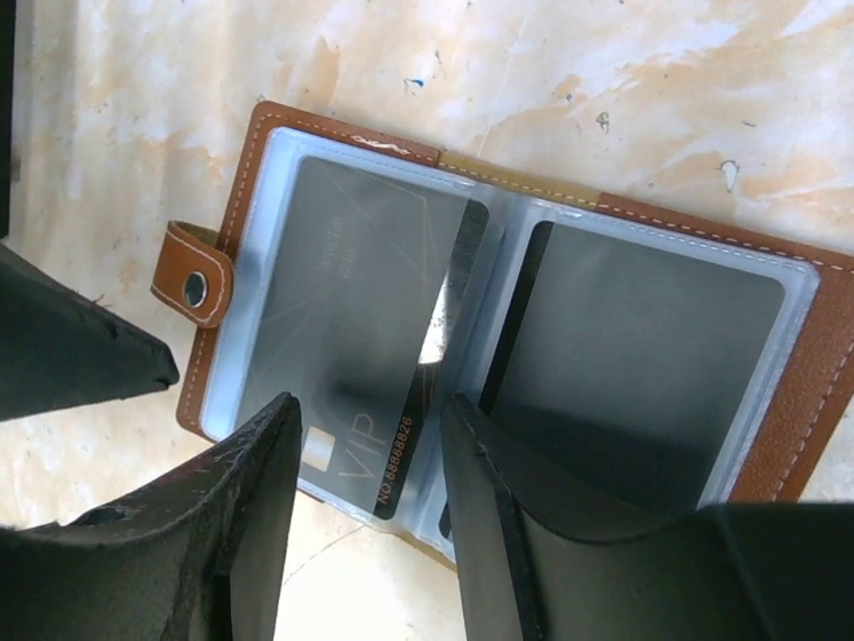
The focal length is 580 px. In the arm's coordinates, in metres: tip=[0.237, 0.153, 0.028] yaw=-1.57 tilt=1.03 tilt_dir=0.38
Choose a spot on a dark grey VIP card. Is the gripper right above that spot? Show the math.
Dark grey VIP card: pixel (382, 237)
Spot straight below the gripper: (382, 402)
Error right in the image ≈ 0.002 m
Error up in the image ≈ 0.043 m
Image right, in the arm's axes = (cos(yaw), sin(yaw)) = (cos(-1.57), sin(-1.57)) = (0.001, -1.000)
Image up, in the arm's axes = (-sin(yaw), cos(yaw)) = (1.000, 0.001)
Move = error right × image right + error up × image up = 0.002 × (0.001, -1.000) + 0.043 × (1.000, 0.001) = (0.043, -0.002) m
New position = tip + move = (0.237, 0.153) + (0.043, -0.002) = (0.280, 0.151) m
Distance to move = √(0.043² + (-0.002)²) = 0.043 m
Lined up (within 0.02 m)? 0.043 ≥ 0.02, so no
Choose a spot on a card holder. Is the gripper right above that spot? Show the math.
Card holder: pixel (657, 334)
Spot straight below the gripper: (382, 402)
Error right in the image ≈ 0.067 m
Error up in the image ≈ 0.017 m
Image right, in the arm's axes = (cos(yaw), sin(yaw)) = (cos(-1.57), sin(-1.57)) = (0.001, -1.000)
Image up, in the arm's axes = (-sin(yaw), cos(yaw)) = (1.000, 0.001)
Move = error right × image right + error up × image up = 0.067 × (0.001, -1.000) + 0.017 × (1.000, 0.001) = (0.017, -0.067) m
New position = tip + move = (0.237, 0.153) + (0.017, -0.067) = (0.254, 0.086) m
Distance to move = √(0.017² + (-0.067)²) = 0.069 m
Lined up (within 0.02 m)? 0.069 ≥ 0.02, so no
